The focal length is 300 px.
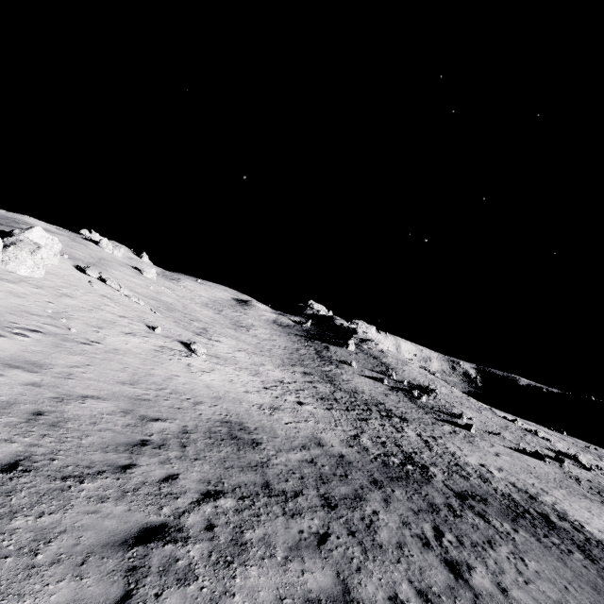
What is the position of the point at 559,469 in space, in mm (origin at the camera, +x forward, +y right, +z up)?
(33031, 28128, -18322)

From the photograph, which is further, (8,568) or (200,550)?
(200,550)

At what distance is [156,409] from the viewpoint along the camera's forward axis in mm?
12438

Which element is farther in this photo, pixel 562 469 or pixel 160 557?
pixel 562 469

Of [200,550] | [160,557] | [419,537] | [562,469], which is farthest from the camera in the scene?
[562,469]

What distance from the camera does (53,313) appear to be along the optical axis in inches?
672

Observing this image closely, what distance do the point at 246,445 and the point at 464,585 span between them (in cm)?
811

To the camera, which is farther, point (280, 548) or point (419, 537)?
point (419, 537)

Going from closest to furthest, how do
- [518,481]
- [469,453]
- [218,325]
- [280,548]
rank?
[280,548] → [518,481] → [469,453] → [218,325]

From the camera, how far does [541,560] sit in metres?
10.8

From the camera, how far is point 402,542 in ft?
28.9

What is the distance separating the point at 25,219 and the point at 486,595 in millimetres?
78780

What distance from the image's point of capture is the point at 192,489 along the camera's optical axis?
7695 millimetres

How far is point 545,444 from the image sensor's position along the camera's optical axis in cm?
4881

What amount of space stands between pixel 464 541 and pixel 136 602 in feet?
35.0

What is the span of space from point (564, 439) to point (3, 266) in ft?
323

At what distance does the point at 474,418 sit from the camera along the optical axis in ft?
157

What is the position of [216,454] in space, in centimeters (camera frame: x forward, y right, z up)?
(1050, -297, -530)

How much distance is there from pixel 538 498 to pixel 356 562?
67.6ft

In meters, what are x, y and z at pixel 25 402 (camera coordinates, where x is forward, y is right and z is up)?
(8.58, -7.84, -2.85)

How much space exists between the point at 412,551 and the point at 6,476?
984cm

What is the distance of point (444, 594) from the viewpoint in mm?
6980

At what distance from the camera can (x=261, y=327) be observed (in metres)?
78.2
